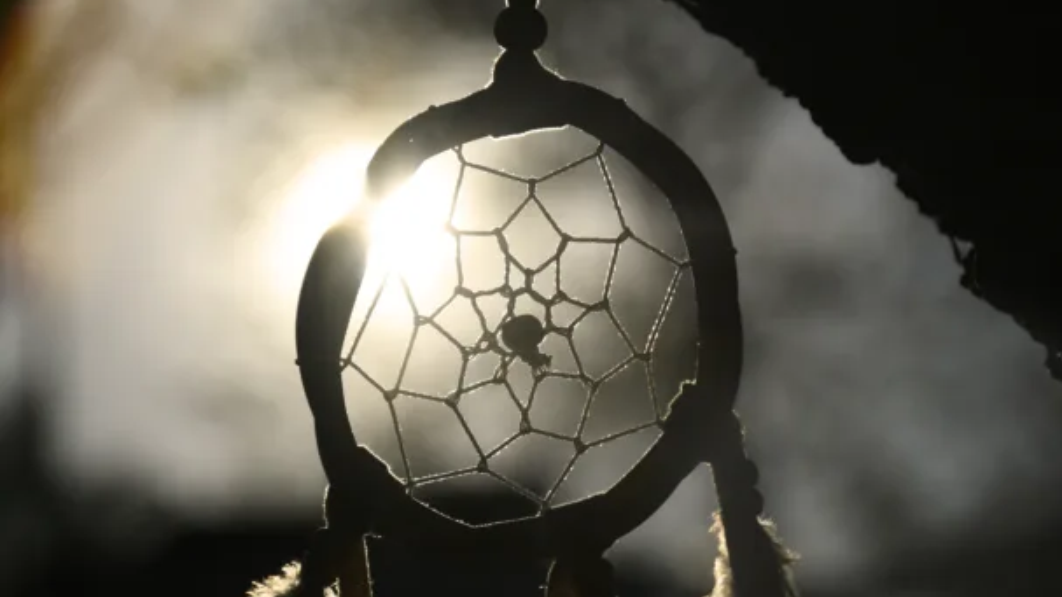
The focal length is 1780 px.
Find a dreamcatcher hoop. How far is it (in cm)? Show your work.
Location: (705, 263)
Edges: (496, 552), (564, 79)
Size in pixels = sqrt((564 - 496)**2 + (552 - 79)**2) = 478 px
Physical size ~ 9.2 cm
Depth = focal length * physical size / size in pixels = 1780 * 9.2 / 478 = 34.3 cm
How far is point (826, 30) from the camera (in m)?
0.30
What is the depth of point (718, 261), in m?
0.34
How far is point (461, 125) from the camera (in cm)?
34.4
